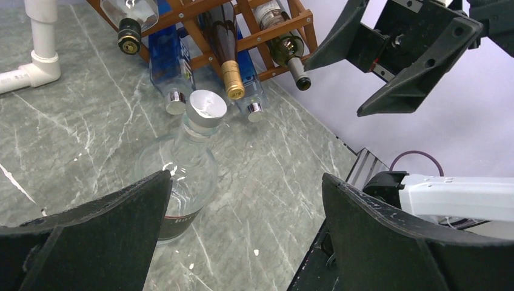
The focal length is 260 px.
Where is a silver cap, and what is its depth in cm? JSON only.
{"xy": [206, 106], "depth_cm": 21.3}
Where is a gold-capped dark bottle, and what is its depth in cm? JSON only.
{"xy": [218, 22], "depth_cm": 47.3}
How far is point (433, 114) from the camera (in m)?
0.64
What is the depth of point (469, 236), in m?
0.07
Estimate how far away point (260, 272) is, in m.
0.40
